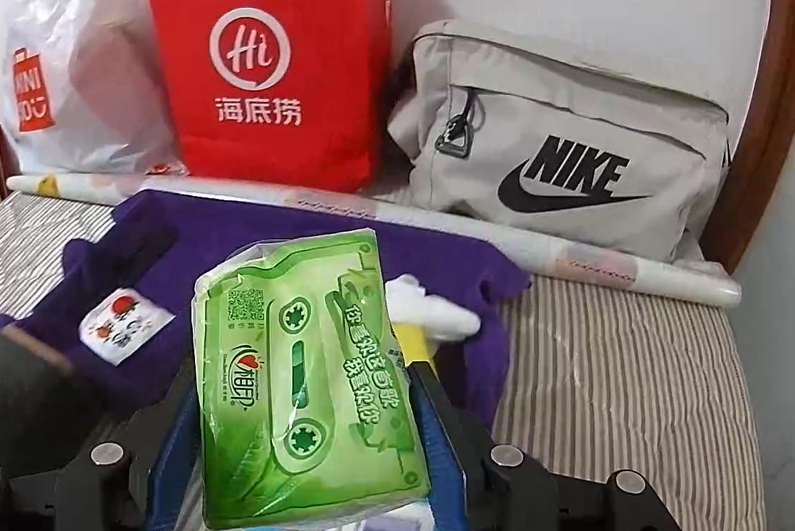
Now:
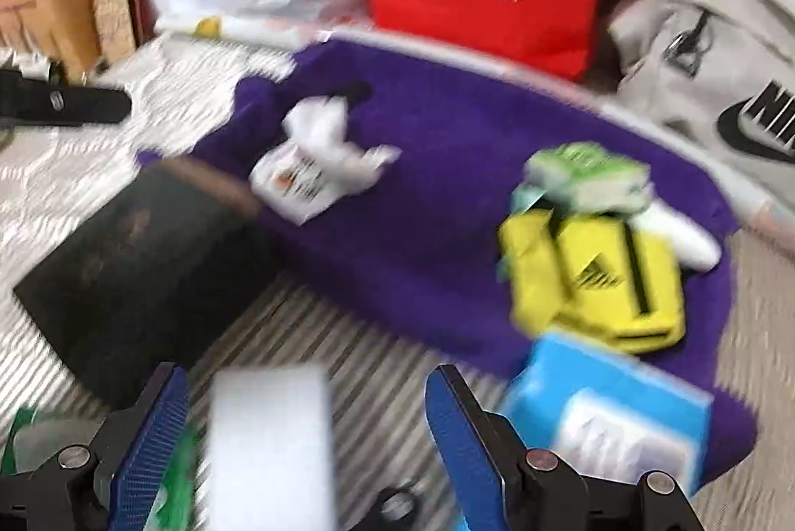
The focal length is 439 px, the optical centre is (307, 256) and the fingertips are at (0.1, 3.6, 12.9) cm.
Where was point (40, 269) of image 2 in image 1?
out of view
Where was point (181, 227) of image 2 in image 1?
[22, 383]
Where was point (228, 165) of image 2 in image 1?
[59, 325]
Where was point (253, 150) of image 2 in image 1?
[82, 306]
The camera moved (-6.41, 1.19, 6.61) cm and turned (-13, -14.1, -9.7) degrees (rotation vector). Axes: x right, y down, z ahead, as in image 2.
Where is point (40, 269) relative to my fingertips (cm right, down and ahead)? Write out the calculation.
Match in image 1: out of view, so can't triangulate
Depth ≈ 19.5 cm
Right of the camera ≈ -13.7 cm
Down from the camera ≈ 0.7 cm
From the fingertips = (right, down, depth) - fingertips = (-13.7, 0.7, 19.5) - (0.1, 3.6, 12.9) = (-13.8, -2.9, 6.6) cm
Would the fingertips close on that exact spot? no
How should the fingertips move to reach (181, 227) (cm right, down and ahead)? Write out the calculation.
Match in image 1: (22, 383)
Lens distortion: too large to triangulate
Depth ≈ 19.9 cm
Right of the camera ≈ -5.9 cm
Down from the camera ≈ -1.4 cm
From the fingertips = (right, down, depth) - fingertips = (-5.9, -1.4, 19.9) - (0.1, 3.6, 12.9) = (-6.0, -5.0, 7.0) cm
Would the fingertips close on that exact spot? no
